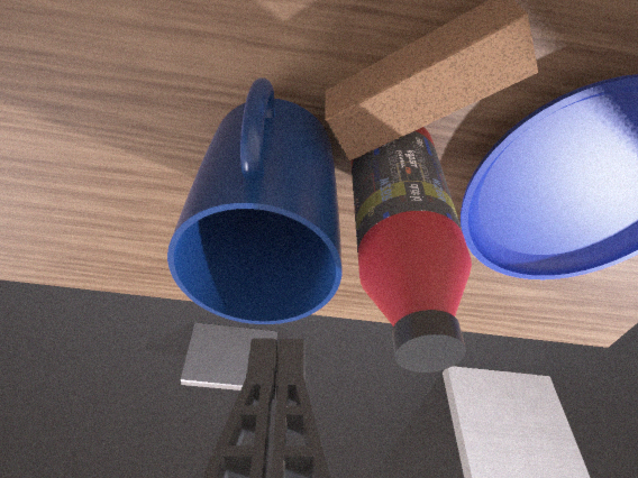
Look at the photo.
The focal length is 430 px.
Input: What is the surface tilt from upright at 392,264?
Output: about 25 degrees
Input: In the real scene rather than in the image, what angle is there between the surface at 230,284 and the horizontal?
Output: about 89 degrees
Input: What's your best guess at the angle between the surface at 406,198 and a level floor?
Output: about 90 degrees
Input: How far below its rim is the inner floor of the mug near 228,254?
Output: about 109 mm
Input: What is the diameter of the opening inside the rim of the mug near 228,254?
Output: about 83 mm
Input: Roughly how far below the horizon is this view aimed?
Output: about 48 degrees
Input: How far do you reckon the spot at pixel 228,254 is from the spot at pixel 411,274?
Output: about 130 mm
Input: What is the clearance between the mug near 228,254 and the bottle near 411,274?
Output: about 9 mm
